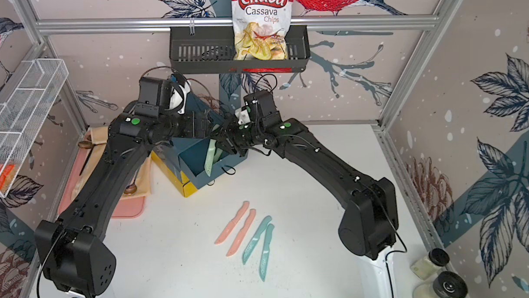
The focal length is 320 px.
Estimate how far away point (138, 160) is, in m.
0.562
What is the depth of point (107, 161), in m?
0.525
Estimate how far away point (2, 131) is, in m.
0.766
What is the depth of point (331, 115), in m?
1.265
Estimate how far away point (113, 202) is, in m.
0.512
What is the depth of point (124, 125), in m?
0.574
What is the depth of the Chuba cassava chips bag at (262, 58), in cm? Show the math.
Actual size ~ 14.8 cm
Edges: (235, 58), (288, 59)
Size in the image = sqrt((288 - 235)**2 + (59 - 58)**2) = 53 px
Distance from the camera = focal length * actual size / size in the image = 320 * 14.8 / 53 = 89.4 cm
